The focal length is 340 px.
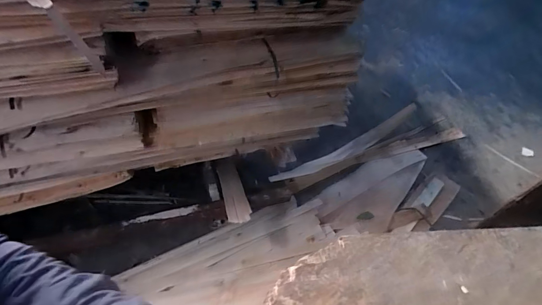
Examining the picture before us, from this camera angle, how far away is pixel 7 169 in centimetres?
85.3

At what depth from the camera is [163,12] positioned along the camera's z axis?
0.739m

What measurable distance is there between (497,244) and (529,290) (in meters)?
0.078

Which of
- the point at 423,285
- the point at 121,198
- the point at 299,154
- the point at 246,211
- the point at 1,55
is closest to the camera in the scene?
the point at 423,285

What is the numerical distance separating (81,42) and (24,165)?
40.2 cm

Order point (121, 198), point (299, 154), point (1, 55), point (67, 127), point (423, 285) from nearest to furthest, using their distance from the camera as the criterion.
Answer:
1. point (423, 285)
2. point (1, 55)
3. point (67, 127)
4. point (121, 198)
5. point (299, 154)

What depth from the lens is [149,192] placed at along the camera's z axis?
1.495 metres

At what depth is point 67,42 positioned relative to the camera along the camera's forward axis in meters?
0.661

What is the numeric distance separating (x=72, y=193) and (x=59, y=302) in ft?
2.911

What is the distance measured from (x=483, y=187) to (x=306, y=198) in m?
0.979

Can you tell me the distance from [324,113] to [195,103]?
465mm

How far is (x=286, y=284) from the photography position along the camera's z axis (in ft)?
1.638

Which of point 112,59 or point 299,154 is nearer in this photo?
point 112,59

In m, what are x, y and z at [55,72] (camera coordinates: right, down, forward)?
(-0.440, -0.163, 0.708)

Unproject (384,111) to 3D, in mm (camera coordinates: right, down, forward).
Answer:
(687, -245, 2052)

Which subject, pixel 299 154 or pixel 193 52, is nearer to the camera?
pixel 193 52

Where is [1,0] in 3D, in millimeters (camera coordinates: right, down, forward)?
(-465, -262, 603)

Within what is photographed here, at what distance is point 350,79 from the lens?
1.153 m

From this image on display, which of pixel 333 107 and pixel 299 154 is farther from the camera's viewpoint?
pixel 299 154

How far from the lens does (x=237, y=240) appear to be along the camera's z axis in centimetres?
134.7

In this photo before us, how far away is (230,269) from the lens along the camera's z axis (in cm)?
125.0

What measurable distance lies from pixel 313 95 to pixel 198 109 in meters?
0.393

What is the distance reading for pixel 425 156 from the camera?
1867 mm
